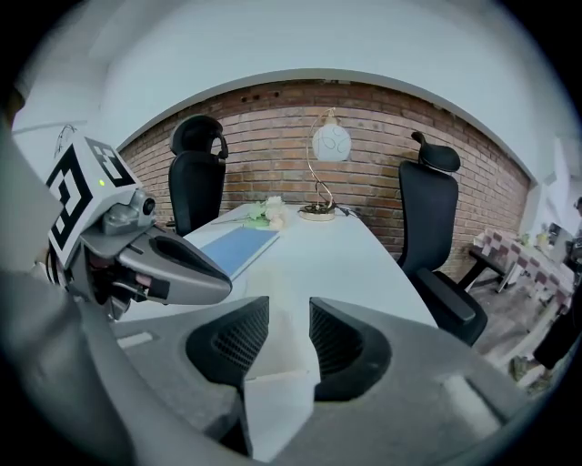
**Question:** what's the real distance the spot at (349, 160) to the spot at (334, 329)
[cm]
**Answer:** 76.6 cm.

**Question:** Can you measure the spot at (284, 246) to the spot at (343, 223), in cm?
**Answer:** 25.8 cm.

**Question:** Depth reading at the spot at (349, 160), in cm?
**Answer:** 64.6 cm.

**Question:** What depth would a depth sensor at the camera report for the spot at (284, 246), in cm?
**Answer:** 33.1 cm.

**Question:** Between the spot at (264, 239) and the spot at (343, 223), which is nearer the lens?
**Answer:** The spot at (264, 239).

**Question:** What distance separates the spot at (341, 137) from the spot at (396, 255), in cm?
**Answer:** 84.3 cm.

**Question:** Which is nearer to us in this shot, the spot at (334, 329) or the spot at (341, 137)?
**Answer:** The spot at (334, 329).

